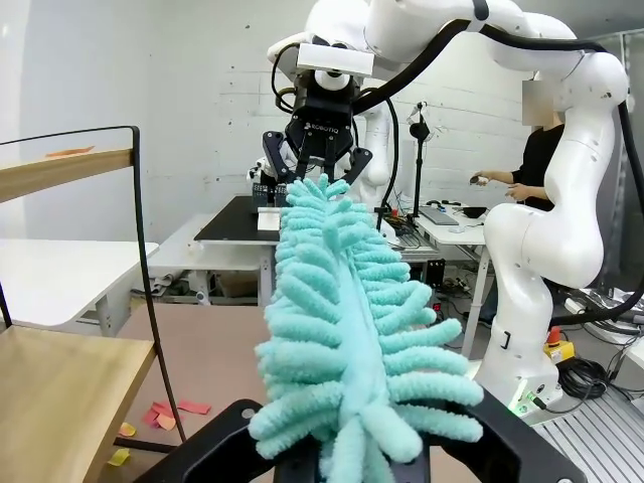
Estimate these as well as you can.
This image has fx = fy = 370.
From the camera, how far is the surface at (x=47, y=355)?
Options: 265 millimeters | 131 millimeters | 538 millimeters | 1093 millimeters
265 millimeters

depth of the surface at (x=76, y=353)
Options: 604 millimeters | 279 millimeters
279 millimeters

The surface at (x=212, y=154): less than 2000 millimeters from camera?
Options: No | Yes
No

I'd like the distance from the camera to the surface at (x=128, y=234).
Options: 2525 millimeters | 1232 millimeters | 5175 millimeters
2525 millimeters

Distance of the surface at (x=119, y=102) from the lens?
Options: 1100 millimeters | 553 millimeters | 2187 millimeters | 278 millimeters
2187 millimeters

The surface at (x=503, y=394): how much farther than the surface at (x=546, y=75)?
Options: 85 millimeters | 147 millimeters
85 millimeters

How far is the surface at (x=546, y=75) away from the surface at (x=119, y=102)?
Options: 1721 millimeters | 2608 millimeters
2608 millimeters

